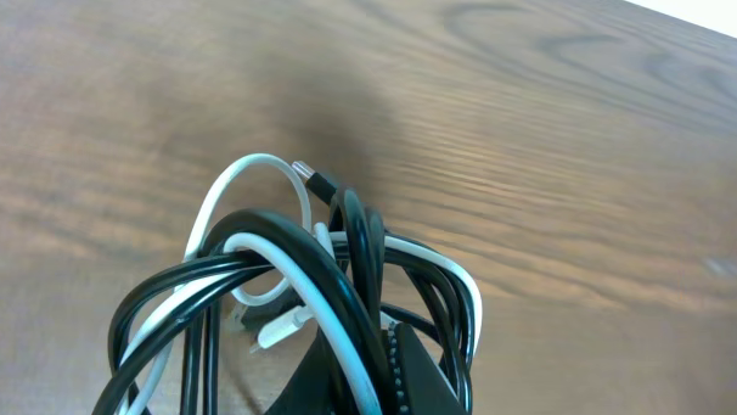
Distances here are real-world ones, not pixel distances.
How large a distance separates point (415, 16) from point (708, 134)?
335mm

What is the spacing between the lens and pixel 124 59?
0.846ft

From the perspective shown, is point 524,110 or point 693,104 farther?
point 693,104

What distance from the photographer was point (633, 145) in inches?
14.61

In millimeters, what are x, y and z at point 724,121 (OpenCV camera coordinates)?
(386, -94, 424)

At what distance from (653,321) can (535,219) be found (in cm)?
12.6

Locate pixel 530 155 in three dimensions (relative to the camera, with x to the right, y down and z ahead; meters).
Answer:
(0.136, -0.044, 0.331)

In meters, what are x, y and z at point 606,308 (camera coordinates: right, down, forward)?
(0.184, 0.078, 0.303)

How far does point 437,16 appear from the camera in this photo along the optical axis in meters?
0.350

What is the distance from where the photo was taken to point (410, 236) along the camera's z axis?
27.6 centimetres

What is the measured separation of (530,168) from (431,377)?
0.957 feet

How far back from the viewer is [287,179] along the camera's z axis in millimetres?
263

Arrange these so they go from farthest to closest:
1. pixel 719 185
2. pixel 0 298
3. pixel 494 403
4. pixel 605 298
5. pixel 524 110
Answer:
pixel 719 185
pixel 524 110
pixel 605 298
pixel 494 403
pixel 0 298

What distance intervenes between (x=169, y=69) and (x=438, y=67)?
0.675 ft

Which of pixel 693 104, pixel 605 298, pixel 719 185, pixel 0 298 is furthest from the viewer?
pixel 693 104

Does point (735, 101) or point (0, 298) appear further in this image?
point (735, 101)

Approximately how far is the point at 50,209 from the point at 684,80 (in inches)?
22.82

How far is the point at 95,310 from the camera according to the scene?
0.688 ft

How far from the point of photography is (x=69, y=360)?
0.656 feet

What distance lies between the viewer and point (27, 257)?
0.209 metres

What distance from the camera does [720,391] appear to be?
1.015ft

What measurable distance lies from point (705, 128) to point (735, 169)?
1.99 inches

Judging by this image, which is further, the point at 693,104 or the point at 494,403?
the point at 693,104
